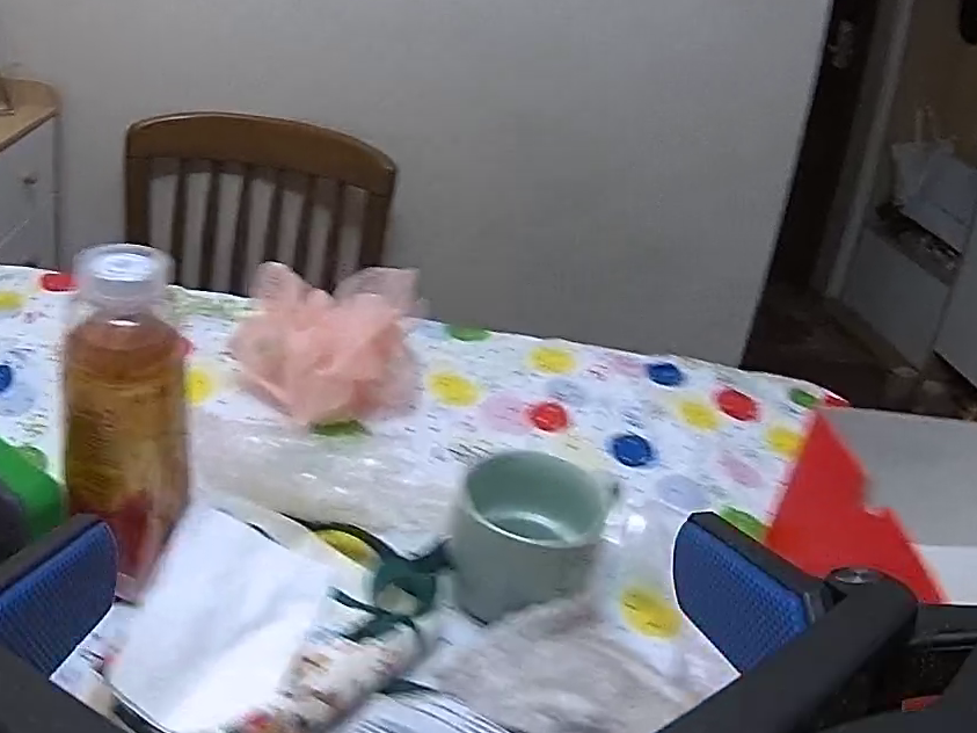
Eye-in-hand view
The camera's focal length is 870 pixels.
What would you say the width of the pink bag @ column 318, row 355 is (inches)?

5.1 inches.

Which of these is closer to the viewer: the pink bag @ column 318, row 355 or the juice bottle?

The juice bottle.

